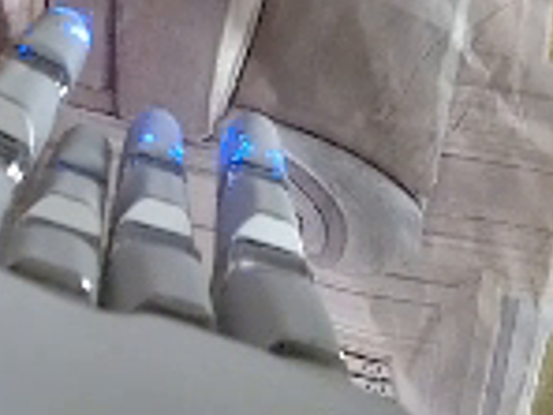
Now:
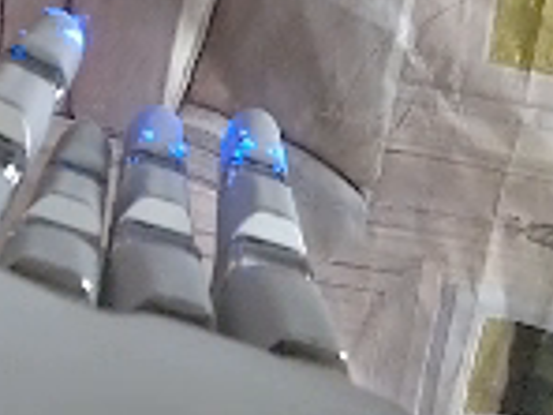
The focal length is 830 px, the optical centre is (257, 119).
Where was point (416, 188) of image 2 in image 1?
[474, 195]
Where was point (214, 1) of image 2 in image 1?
[262, 0]
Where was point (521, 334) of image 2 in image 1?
out of view
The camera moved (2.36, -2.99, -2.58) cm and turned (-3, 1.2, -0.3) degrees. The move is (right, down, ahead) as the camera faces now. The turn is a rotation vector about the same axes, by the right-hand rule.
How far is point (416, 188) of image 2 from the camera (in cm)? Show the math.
Same point in image 1: (474, 195)
Lens distortion: small, but non-square pixels can throw off triangulation
Depth by eye ≈ 64.6 cm
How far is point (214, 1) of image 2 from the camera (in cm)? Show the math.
Same point in image 1: (262, 0)
Lens distortion: small, but non-square pixels can throw off triangulation
Depth by eye ≈ 63.4 cm
